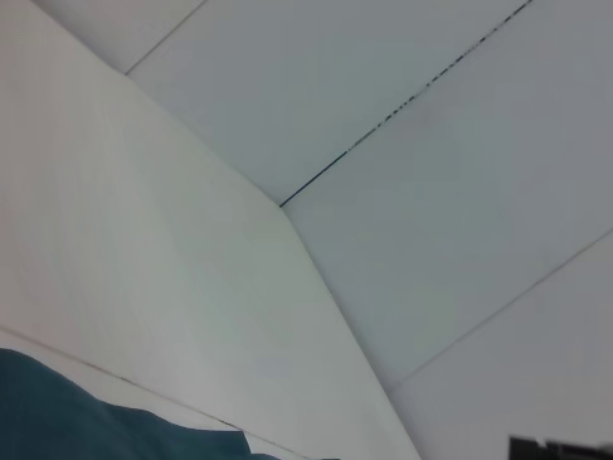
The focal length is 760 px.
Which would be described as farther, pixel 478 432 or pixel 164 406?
pixel 478 432

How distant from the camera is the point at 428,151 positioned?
1161 mm

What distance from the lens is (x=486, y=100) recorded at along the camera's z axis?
113.5 cm

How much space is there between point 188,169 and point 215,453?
19.67 inches

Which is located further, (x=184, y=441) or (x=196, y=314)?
(x=196, y=314)

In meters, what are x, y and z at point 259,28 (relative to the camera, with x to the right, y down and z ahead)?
(-0.061, -0.265, 1.015)

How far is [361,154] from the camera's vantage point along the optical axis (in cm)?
122.6

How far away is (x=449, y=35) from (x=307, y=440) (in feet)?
2.282

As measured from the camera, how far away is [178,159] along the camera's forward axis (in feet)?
3.087

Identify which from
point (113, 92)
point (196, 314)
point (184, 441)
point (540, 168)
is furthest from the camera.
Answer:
point (540, 168)

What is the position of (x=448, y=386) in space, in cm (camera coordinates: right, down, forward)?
(18.6, 20.5, 100.8)

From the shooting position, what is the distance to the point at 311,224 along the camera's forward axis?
48.46 inches

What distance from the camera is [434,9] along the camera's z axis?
43.46 inches

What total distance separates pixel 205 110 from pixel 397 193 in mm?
314

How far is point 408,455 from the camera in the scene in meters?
0.932

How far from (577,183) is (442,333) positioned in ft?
0.864

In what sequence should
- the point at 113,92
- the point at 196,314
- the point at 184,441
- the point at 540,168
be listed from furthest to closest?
the point at 540,168 → the point at 113,92 → the point at 196,314 → the point at 184,441

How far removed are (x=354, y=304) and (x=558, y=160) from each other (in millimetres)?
346

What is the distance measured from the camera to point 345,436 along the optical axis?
78.0cm

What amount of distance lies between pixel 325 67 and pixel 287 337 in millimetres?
441

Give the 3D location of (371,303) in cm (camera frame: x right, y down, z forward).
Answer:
(9.6, 10.7, 112.0)

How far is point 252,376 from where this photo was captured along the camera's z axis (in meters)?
0.675

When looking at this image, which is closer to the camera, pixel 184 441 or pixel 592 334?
pixel 184 441
